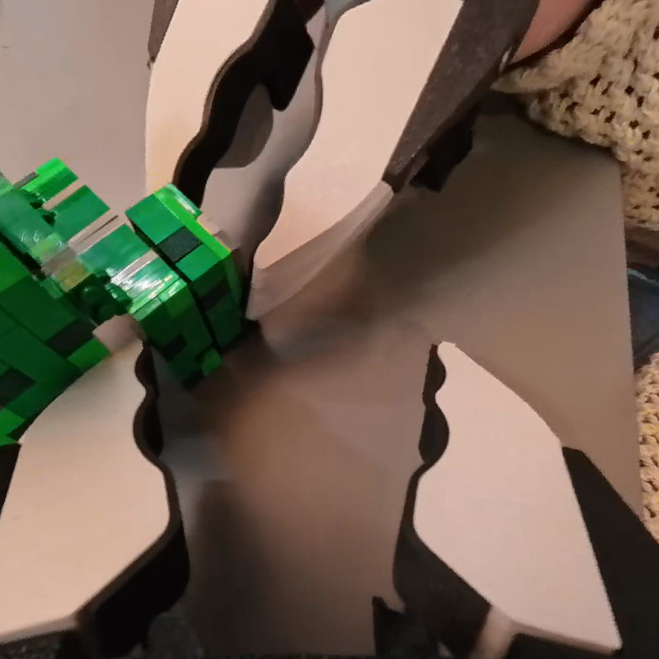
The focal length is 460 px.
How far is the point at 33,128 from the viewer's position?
21.4 cm

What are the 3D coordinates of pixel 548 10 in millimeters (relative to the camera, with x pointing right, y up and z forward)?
(63, 93, 155)

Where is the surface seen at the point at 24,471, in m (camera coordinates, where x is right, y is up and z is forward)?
(-0.054, -0.026, 0.075)

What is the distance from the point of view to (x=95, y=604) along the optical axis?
55 millimetres

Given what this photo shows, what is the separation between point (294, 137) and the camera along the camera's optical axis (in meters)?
0.210

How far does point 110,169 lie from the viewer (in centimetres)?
20.2

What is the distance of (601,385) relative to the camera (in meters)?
0.158

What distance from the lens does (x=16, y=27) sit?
0.814 feet

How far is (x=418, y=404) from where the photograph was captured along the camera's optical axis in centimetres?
15.4

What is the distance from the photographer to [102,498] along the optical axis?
0.071 m

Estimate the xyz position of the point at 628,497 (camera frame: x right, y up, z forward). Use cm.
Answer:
(8.7, -5.1, 14.1)

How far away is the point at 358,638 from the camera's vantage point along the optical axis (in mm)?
122

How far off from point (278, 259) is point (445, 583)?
3.60 inches
